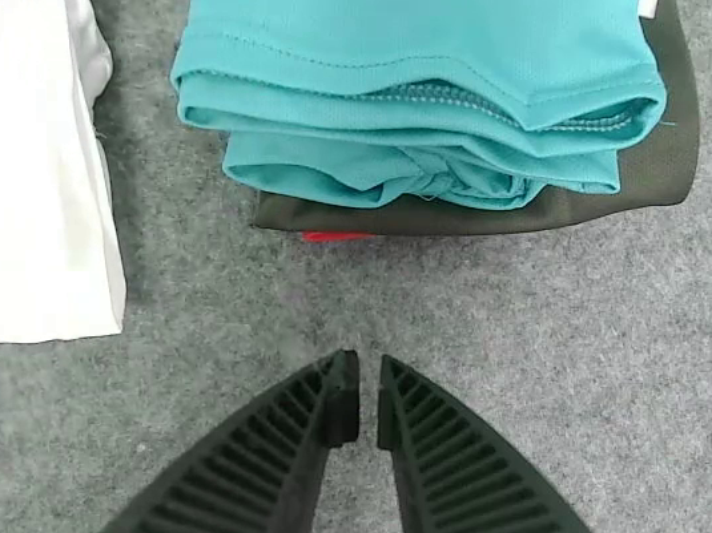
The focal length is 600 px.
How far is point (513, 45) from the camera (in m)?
0.186
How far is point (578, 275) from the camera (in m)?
0.252
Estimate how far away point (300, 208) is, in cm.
20.1
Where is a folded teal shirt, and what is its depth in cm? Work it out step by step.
Location: (414, 31)
Endpoints: (172, 81), (662, 81)
Apparent size = 662 - 172 = 490 px
True size ≈ 14.3 cm
Distance = focal length · true size / apparent size = 600 · 14.3 / 490 = 17.5 cm
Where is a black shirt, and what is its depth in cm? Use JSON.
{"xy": [494, 218], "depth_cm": 21.2}
